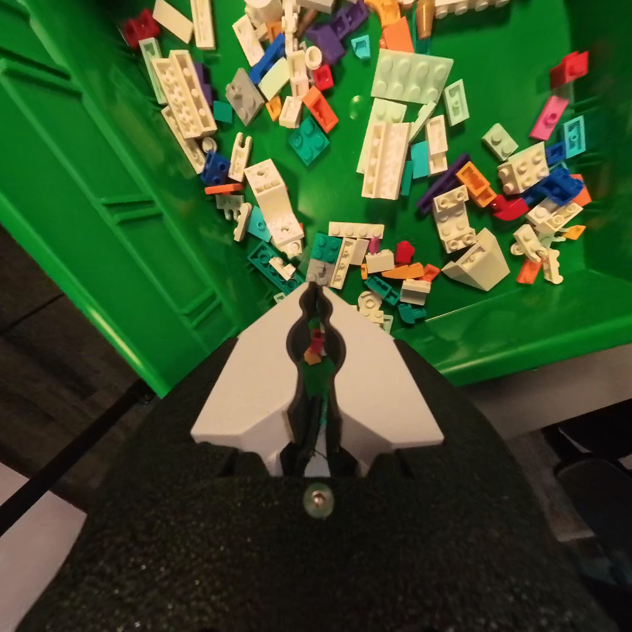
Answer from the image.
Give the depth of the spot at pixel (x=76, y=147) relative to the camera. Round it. Roughly 9 centimeters
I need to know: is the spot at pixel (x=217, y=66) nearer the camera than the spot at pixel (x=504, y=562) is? No
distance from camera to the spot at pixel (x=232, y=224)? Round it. Roughly 17 centimeters
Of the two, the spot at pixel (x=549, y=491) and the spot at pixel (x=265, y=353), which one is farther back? The spot at pixel (x=549, y=491)
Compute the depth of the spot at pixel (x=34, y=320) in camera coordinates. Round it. Roughly 118 centimeters
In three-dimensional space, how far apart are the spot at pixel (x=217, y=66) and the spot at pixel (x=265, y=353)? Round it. Roughly 15 centimeters
